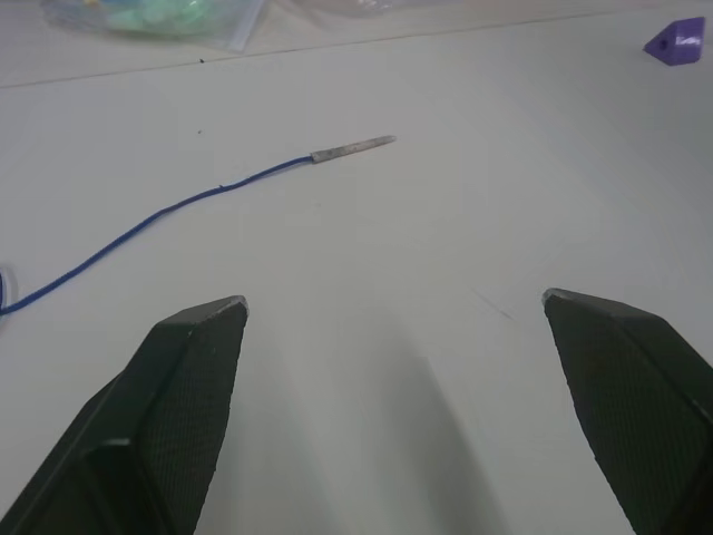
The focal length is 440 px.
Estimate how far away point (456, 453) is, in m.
0.146
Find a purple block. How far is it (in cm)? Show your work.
Pixel: (676, 44)
Opposite edges: (672, 22), (677, 64)
Apparent size = sqrt((677 - 672)^2 + (64 - 22)^2) = 42 px
Real size: about 3.2 cm
Distance from the camera = focal length * real size / apparent size = 440 * 3.2 / 42 = 33.5 cm
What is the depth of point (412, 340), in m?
0.174
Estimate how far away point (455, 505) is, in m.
0.136
